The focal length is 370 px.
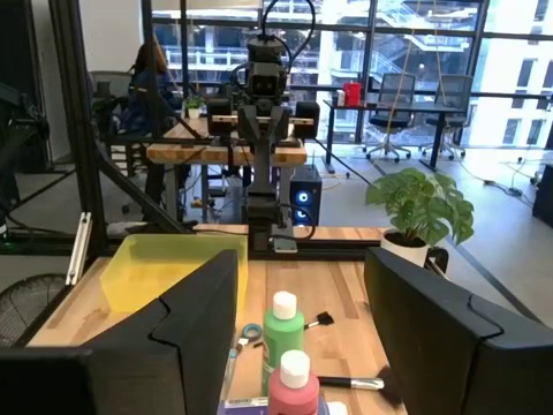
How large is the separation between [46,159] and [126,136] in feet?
9.014

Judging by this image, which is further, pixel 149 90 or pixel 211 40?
pixel 211 40

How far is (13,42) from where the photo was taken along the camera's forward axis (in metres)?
3.407

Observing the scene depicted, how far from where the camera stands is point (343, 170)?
438.8cm

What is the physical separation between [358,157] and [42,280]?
162.06 inches

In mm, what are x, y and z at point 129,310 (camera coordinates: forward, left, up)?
(653, 257, -180)

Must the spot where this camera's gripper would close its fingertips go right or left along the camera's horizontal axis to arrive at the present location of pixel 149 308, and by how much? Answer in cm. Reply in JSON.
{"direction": "left", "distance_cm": 3.4}

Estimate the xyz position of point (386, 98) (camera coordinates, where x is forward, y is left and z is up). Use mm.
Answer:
(4679, -1371, 1359)

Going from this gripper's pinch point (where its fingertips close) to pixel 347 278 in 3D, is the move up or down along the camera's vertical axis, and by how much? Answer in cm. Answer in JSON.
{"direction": "down", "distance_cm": 13.1}

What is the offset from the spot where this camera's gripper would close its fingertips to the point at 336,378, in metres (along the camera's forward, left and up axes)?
(0.421, -0.076, -0.224)

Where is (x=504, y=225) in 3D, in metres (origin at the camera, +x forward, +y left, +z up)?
(3.162, -1.920, -0.150)

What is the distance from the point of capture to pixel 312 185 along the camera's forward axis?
8.421ft

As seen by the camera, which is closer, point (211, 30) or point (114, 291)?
point (114, 291)

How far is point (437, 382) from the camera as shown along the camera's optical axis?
7.6 cm

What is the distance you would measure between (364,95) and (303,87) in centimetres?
76.5

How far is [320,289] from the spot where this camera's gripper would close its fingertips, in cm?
66.0

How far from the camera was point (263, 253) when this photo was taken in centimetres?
85.0

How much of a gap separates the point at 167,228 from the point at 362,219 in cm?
250.6

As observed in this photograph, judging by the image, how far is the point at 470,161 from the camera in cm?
480.1

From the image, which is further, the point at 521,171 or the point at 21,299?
the point at 521,171

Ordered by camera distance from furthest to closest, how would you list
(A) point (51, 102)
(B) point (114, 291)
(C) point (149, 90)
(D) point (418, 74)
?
(D) point (418, 74), (A) point (51, 102), (C) point (149, 90), (B) point (114, 291)

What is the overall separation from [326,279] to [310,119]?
0.338 metres

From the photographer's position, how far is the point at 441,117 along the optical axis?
4.409 metres

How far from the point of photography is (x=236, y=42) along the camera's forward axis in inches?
174.16

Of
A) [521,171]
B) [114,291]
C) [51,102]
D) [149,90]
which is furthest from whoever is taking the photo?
[521,171]

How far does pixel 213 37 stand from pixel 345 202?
8.472 feet

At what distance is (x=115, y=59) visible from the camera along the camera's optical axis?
3.650 metres
